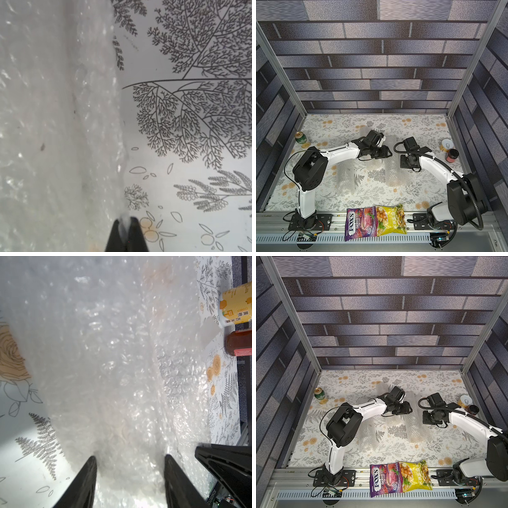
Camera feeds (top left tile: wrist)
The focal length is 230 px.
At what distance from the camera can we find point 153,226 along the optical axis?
16.6cm

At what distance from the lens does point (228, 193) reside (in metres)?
0.151

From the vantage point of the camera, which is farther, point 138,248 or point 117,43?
point 117,43

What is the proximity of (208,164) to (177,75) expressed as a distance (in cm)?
5.5

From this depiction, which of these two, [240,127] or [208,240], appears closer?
[240,127]

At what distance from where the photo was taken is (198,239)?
0.533ft

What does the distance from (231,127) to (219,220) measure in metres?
0.058

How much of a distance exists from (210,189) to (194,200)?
0.013 metres

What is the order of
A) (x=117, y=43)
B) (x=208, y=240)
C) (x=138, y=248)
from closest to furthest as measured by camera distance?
(x=138, y=248) < (x=117, y=43) < (x=208, y=240)

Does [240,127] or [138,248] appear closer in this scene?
[138,248]

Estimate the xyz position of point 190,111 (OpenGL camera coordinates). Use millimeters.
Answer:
(39, 9, -142)

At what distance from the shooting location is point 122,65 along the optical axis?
14.1cm

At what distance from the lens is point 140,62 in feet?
0.455

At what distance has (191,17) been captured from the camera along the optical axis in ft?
0.419

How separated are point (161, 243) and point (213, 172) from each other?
60 mm

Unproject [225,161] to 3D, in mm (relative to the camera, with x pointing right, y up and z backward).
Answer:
(62, -20, -146)

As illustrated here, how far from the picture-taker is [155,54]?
0.447ft

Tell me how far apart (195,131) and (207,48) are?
47 mm

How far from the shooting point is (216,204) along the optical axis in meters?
0.154

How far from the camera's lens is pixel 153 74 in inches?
5.49

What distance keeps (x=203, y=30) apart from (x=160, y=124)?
5.8 centimetres

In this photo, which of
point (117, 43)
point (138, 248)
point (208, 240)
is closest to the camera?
point (138, 248)

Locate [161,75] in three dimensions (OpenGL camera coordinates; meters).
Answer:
(0.022, 0.029, -0.139)
